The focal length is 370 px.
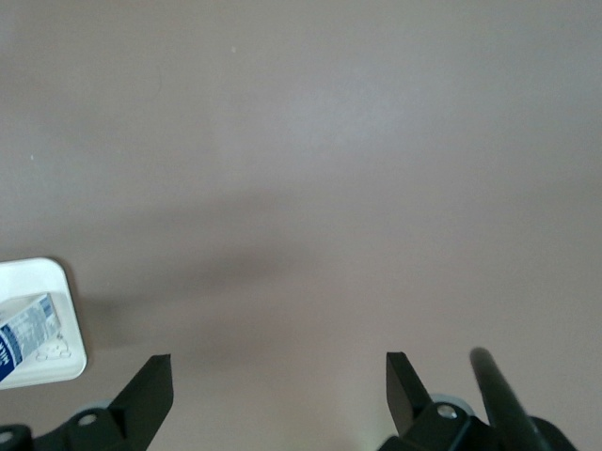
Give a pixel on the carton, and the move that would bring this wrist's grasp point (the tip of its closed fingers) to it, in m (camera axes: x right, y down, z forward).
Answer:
(23, 336), offset (-0.408, 0.105, 0.377)

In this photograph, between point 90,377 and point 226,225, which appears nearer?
point 226,225

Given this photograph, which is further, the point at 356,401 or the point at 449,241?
the point at 356,401

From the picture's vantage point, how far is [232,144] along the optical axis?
0.577 meters

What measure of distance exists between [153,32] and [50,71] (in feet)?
0.554

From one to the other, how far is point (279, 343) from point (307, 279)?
0.422 feet

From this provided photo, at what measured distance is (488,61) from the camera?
1.857 feet

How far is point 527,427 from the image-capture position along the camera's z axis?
0.307ft

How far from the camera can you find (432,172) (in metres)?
0.597

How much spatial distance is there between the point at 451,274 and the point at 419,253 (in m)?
0.073

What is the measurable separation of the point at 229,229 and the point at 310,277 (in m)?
0.159

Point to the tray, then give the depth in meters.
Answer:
(42, 276), 0.602 meters

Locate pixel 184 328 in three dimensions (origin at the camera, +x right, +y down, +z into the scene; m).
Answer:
(-0.207, 0.178, 0.636)

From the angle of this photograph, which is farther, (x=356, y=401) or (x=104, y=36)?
(x=356, y=401)

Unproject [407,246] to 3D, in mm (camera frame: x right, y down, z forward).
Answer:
(178, 34, 621)

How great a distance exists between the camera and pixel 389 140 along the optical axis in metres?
0.585

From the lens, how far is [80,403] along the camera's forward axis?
658 millimetres

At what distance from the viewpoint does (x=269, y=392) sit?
2.188 feet

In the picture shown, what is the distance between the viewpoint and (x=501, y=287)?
64.3 cm
